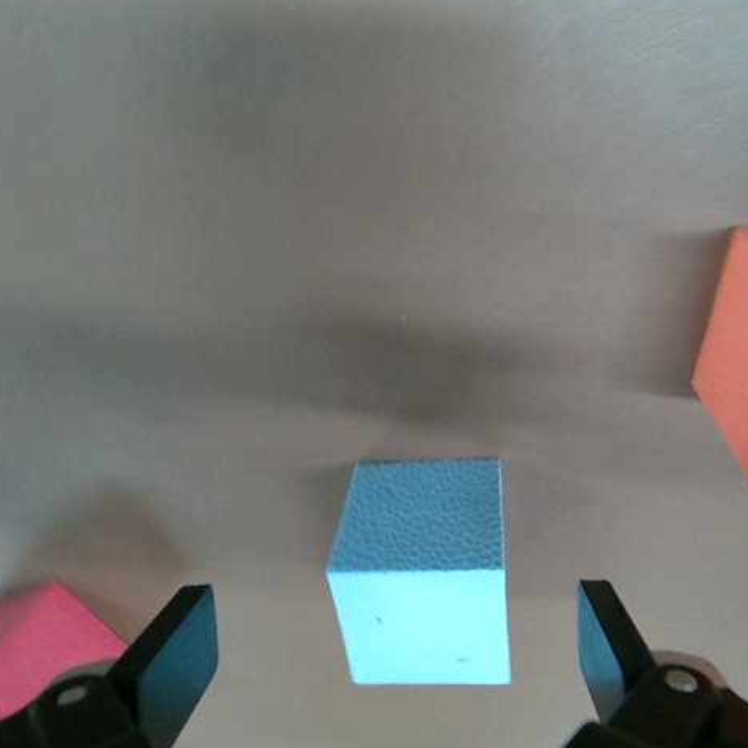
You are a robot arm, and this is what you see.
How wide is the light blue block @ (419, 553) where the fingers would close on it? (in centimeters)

6.0

